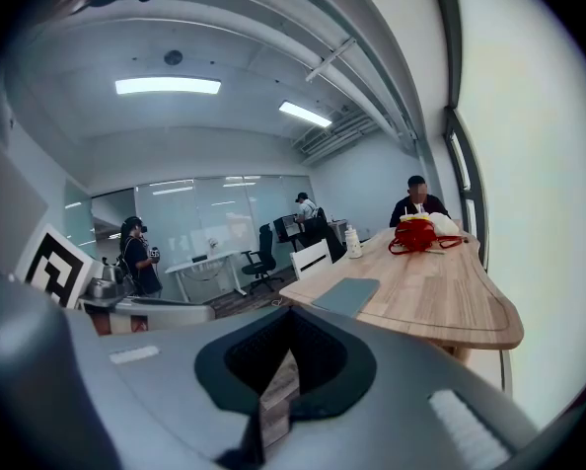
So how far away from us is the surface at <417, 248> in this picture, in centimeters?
61.3cm.
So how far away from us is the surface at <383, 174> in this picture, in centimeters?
294.8cm.
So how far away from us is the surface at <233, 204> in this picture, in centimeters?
295.2cm.
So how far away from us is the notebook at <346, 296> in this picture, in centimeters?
44.9cm.
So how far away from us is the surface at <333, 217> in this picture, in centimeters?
426.7cm.
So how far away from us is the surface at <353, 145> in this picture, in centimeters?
326.9cm.
